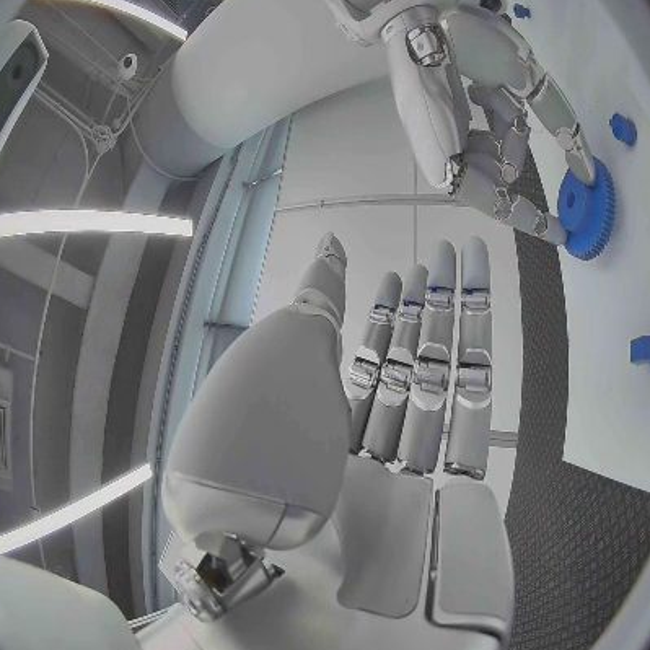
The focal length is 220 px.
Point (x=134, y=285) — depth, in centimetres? About 130.2 cm.
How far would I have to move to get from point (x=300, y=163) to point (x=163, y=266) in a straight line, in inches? About 49.7 in.
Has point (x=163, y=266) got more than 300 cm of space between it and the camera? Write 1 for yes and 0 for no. 0
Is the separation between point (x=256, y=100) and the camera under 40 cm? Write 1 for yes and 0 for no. 0
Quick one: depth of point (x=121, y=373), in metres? About 1.230 m.
